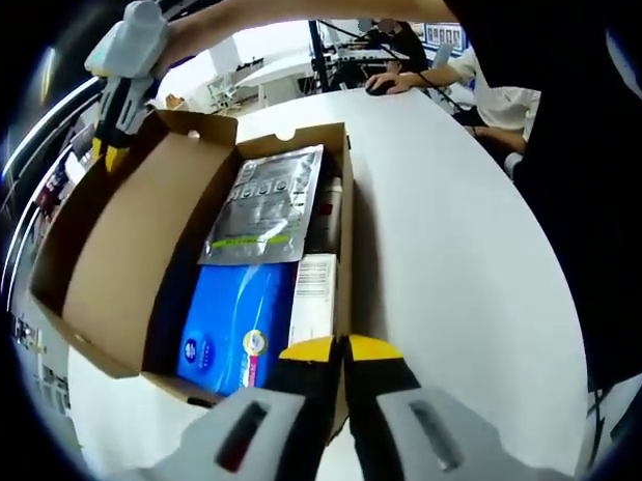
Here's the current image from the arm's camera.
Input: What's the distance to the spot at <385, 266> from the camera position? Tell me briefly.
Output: Roughly 214 mm.
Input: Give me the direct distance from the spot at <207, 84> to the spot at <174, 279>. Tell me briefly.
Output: Around 4738 mm, point to point.
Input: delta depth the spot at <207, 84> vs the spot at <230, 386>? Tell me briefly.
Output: Estimated 2926 mm.
